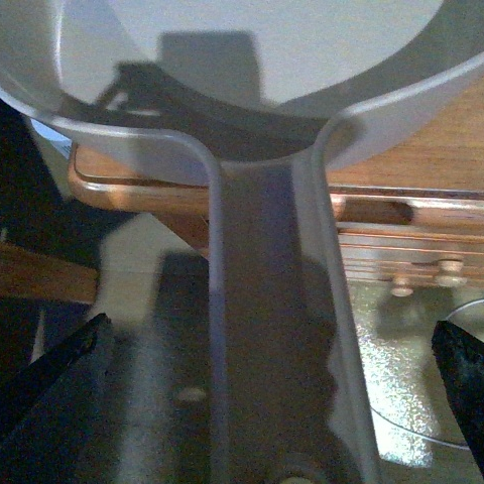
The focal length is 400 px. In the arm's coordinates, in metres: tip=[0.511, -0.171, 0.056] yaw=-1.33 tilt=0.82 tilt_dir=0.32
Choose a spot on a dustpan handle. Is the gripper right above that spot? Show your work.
Dustpan handle: pixel (268, 252)
Spot straight below the gripper: (271, 331)
Error right in the image ≈ -0.001 m
Error up in the image ≈ 0.019 m
Image right, in the arm's axes = (cos(yaw), sin(yaw)) = (cos(-1.33), sin(-1.33)) = (0.238, -0.971)
Image up, in the arm's axes = (-sin(yaw), cos(yaw)) = (0.971, 0.238)
Move = error right · image right + error up · image up = -0.001 · (0.238, -0.971) + 0.019 · (0.971, 0.238) = (0.018, 0.005) m
Target = tip + move = (0.511, -0.171) + (0.018, 0.005) = (0.529, -0.166) m
Length of the move = √(0.018² + 0.005²) = 0.019 m
Lined up (within 0.02 m)? 0.019 < 0.02, so yes
